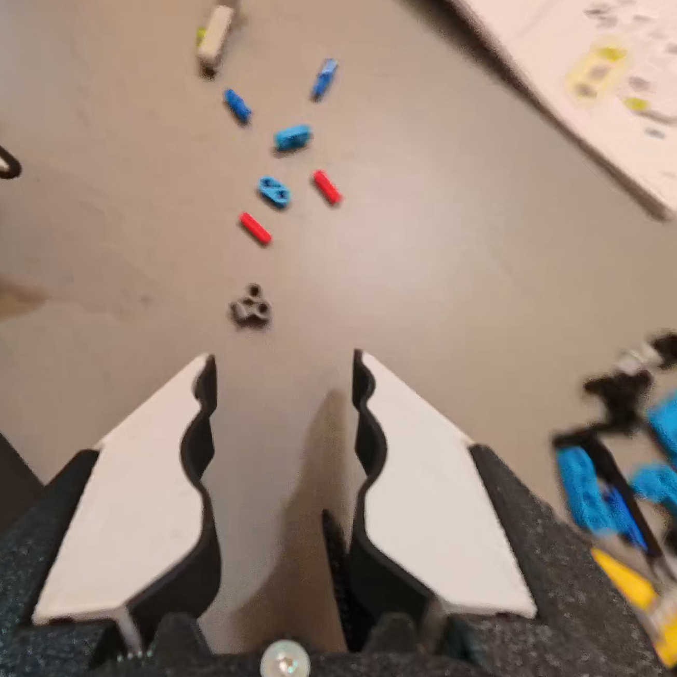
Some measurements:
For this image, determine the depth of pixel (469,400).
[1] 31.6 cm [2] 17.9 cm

2

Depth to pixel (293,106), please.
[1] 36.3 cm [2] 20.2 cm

2

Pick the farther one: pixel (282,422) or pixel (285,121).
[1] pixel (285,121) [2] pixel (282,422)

1

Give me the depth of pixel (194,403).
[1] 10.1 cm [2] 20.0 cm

1

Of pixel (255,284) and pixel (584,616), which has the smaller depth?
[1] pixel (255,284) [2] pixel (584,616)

2

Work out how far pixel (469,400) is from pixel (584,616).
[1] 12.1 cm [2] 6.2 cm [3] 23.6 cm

1

